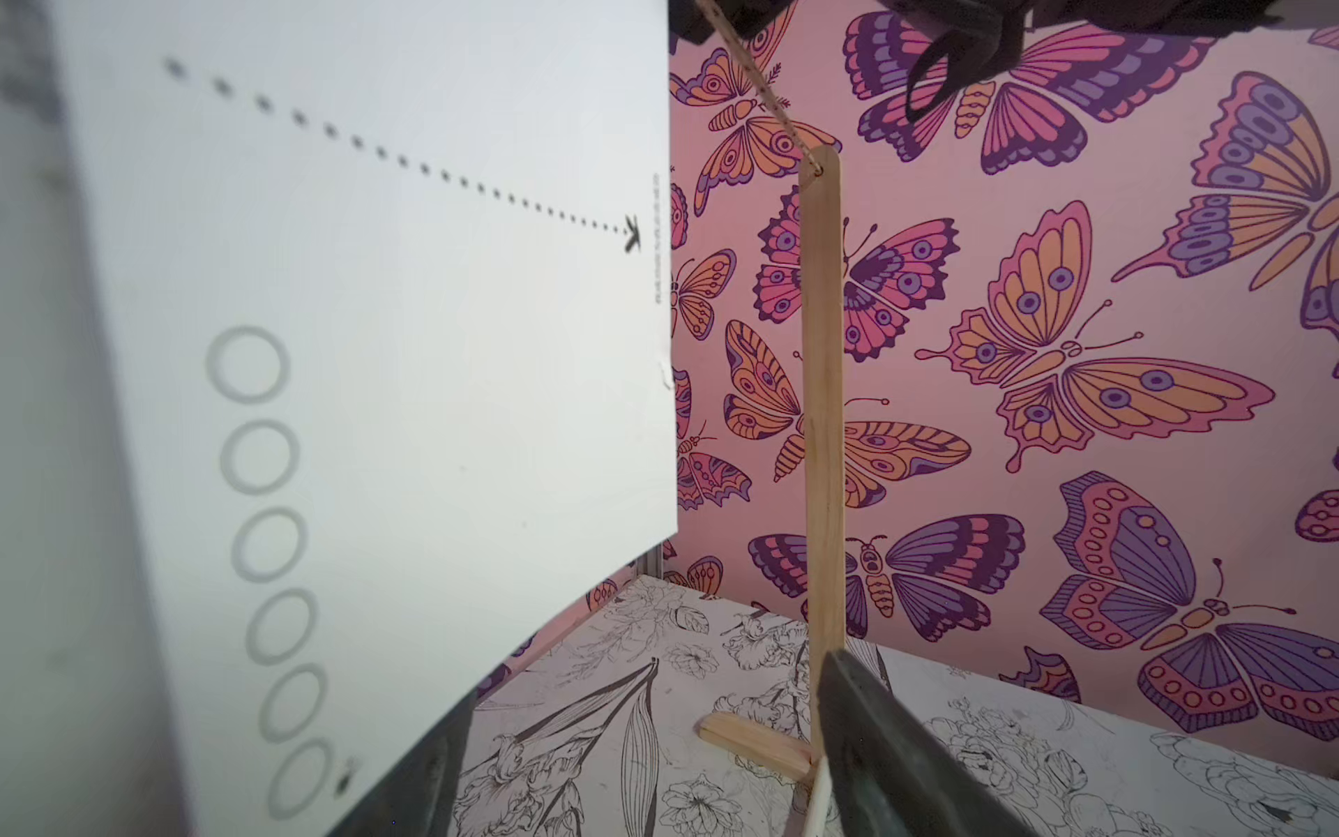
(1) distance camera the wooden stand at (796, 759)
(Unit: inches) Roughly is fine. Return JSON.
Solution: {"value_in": 16}
